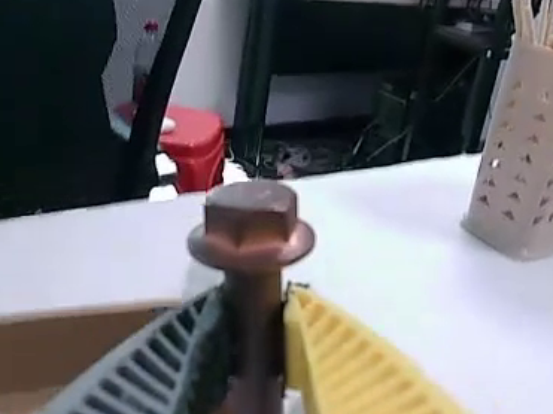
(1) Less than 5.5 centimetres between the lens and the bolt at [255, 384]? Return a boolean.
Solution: False
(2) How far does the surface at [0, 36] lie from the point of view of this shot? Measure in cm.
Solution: I'd say 61.8 centimetres.
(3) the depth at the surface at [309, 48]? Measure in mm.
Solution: About 2163 millimetres from the camera.
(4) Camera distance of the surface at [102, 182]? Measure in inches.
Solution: 30.4 inches.
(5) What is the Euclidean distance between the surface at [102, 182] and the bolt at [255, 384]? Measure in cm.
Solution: roughly 67.5 centimetres
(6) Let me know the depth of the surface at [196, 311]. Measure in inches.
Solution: I'd estimate 4.6 inches.
